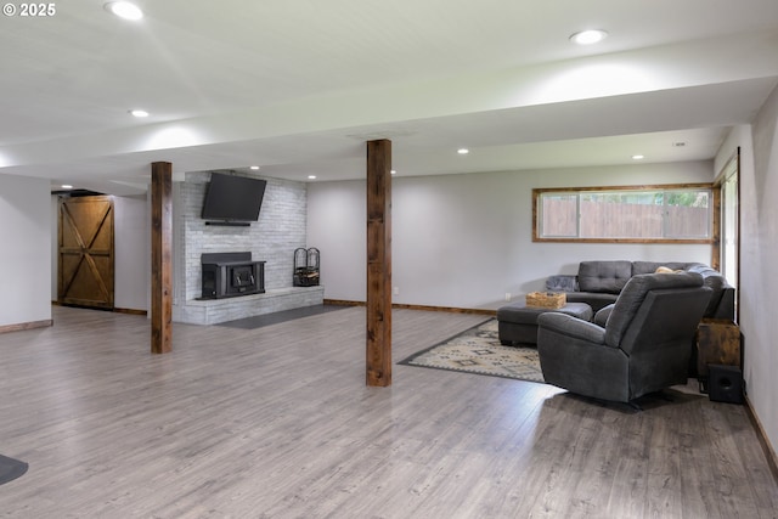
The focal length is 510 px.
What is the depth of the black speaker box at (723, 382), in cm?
403.1
